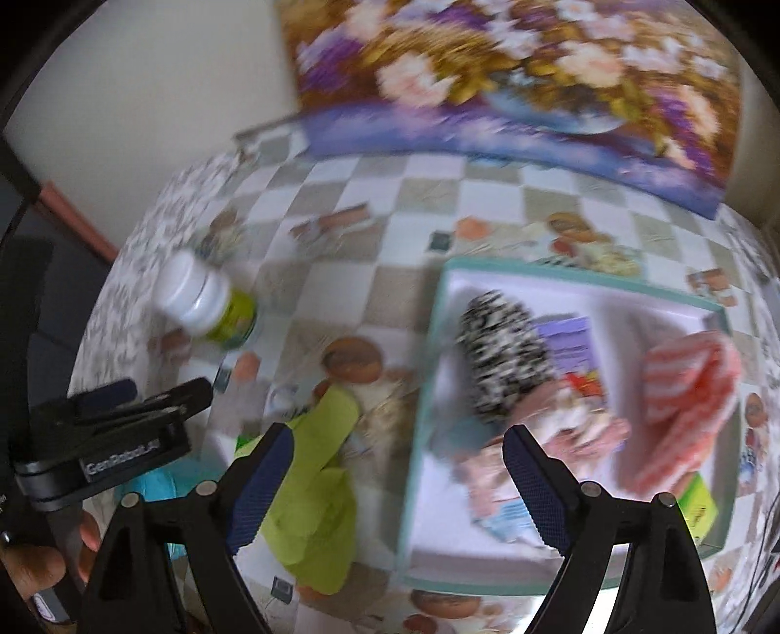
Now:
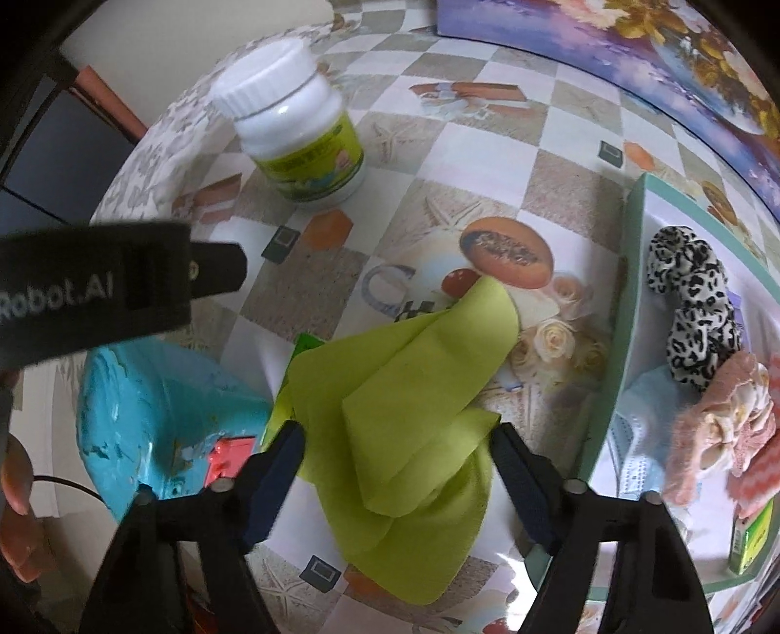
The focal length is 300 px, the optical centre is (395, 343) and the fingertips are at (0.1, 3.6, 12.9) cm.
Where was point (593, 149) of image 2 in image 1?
[423, 244]
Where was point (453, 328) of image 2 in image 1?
[314, 423]
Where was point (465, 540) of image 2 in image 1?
[348, 550]
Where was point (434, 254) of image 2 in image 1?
[307, 373]
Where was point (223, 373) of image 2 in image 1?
[202, 466]
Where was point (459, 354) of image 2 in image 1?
[318, 438]
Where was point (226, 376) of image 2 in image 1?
[204, 467]
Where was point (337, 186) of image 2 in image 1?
[245, 337]
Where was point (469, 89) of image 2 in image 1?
[330, 221]
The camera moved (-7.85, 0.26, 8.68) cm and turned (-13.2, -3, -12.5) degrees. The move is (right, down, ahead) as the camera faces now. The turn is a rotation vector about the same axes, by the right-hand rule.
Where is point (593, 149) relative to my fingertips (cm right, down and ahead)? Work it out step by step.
Same point in image 1: (423, 244)
Lens distortion: too large to triangulate
Depth ≈ 14.7 cm
Right of the camera ≈ 14.3 cm
Down from the camera ≈ -14.0 cm
From the fingertips = (right, down, depth) - fingertips = (14.3, -14.0, 14.7) - (0.1, 3.6, 12.9) = (14.2, -17.6, 1.8) cm
Between the fingers? no
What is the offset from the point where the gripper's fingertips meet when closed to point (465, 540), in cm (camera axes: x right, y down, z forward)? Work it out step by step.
Same point in image 1: (348, 550)
Lens distortion: too large to triangulate
Depth ≈ 11.1 cm
Right of the camera ≈ 3.2 cm
Down from the camera ≈ 8.8 cm
From the fingertips = (right, down, depth) - fingertips = (3.2, 8.8, 11.1) - (0.1, 3.6, 12.9) = (3.1, 5.2, -1.8) cm
Between the fingers? no
